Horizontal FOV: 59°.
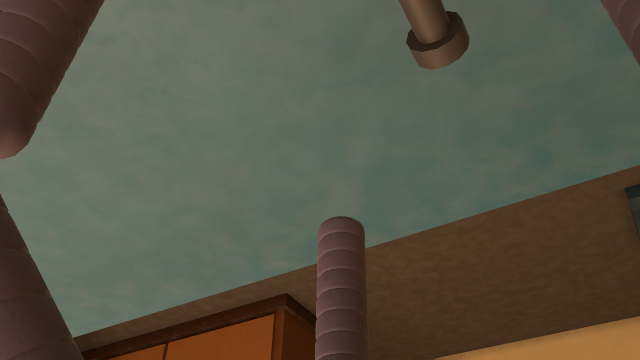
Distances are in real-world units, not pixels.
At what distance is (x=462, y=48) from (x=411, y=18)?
0.122 ft

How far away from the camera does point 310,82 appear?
520mm

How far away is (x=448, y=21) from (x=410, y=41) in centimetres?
2.6

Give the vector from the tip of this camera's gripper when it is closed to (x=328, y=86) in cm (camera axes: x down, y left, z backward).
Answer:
(-6.2, -0.2, -39.5)

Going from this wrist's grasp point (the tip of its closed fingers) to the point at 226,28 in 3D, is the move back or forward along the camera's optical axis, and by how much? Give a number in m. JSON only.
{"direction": "forward", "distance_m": 0.350}

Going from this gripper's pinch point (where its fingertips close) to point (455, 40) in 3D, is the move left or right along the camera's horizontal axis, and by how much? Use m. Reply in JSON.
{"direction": "right", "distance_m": 0.074}

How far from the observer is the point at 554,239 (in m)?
2.04

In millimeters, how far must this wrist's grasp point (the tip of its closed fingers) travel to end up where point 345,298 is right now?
59

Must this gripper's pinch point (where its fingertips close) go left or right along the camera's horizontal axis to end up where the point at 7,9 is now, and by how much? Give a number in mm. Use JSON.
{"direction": "left", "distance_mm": 51}

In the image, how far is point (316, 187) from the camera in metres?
0.63

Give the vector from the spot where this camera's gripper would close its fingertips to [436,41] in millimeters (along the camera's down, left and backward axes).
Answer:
(-59, -64, -212)

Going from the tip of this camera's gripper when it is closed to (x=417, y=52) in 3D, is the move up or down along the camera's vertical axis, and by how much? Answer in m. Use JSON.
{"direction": "up", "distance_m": 0.053}

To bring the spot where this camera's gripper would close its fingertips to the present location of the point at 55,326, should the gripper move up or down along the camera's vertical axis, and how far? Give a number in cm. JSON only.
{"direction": "down", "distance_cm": 4.0}

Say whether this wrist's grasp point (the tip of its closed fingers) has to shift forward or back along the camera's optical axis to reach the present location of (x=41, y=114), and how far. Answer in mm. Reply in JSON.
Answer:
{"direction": "back", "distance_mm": 46}

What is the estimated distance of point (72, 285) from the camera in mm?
810

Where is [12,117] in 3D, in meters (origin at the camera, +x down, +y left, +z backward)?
(-0.008, 0.040, -0.074)

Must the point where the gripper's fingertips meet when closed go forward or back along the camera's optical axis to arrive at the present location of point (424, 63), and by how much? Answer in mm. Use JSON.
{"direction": "forward", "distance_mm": 221}

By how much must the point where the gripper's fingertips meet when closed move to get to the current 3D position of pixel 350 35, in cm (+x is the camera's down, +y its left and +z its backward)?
(-9.9, -2.0, -35.3)

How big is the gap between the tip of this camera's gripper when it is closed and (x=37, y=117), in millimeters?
68

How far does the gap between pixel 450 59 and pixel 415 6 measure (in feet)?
0.13
